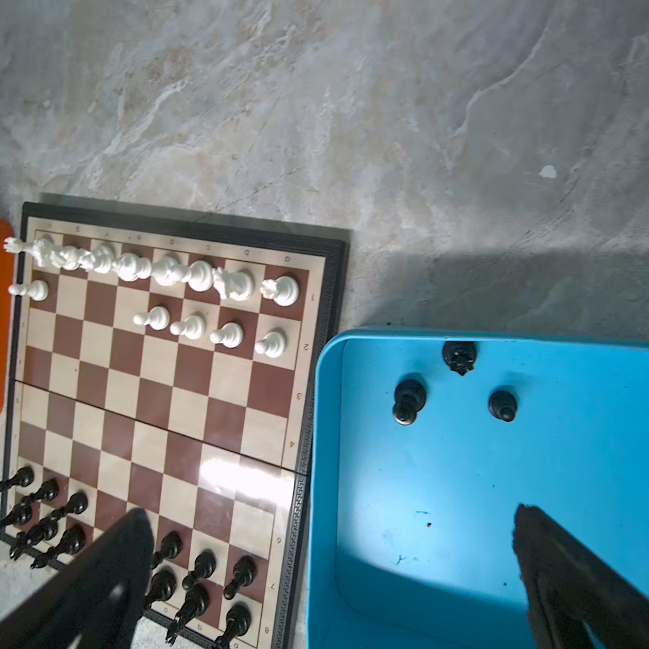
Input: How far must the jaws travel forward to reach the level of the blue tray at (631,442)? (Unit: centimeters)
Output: 8.5 centimeters
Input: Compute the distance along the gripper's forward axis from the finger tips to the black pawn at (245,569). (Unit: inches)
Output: 3.5 inches
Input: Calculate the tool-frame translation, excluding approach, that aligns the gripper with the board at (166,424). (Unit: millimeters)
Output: left: 120 millimeters, down: 102 millimeters
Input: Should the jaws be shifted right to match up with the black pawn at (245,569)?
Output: no
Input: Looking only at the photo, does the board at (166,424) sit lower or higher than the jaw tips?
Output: higher
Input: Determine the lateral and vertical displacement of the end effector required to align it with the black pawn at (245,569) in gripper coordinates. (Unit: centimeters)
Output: left: 5.6 centimeters, down: 16.8 centimeters
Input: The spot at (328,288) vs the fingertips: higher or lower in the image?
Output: higher
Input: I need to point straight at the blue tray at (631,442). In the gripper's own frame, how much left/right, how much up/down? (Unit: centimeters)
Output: right: 16.4 centimeters, down: 5.7 centimeters
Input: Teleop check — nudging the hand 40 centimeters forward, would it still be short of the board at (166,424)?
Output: no
